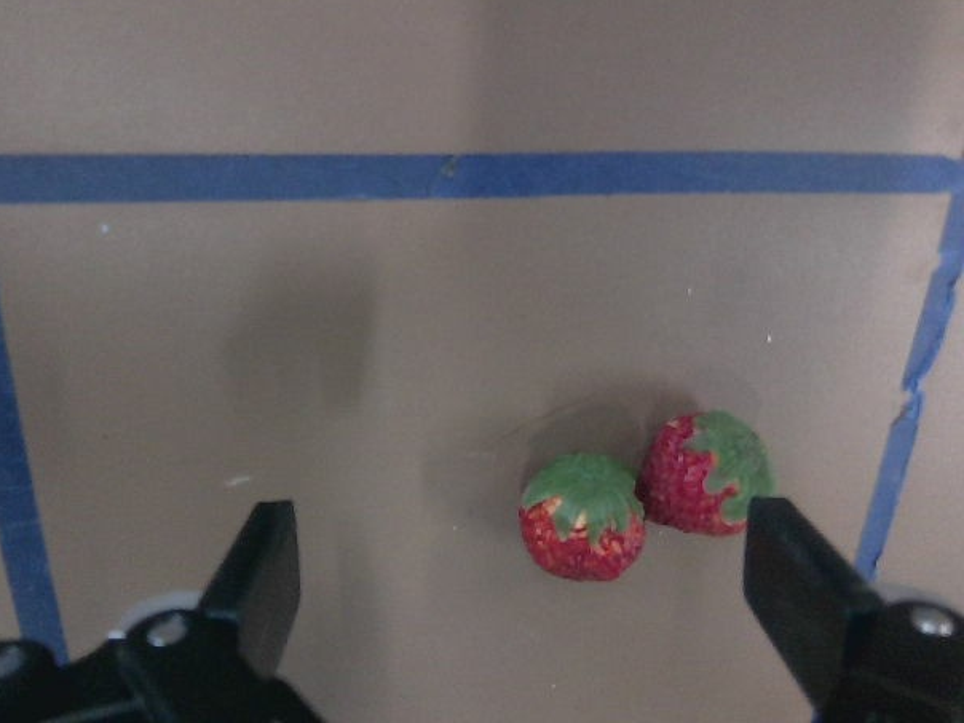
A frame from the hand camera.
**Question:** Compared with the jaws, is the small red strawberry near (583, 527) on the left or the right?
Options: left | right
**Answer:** right

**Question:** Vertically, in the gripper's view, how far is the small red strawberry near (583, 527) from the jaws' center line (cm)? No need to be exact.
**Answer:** down 1 centimeter

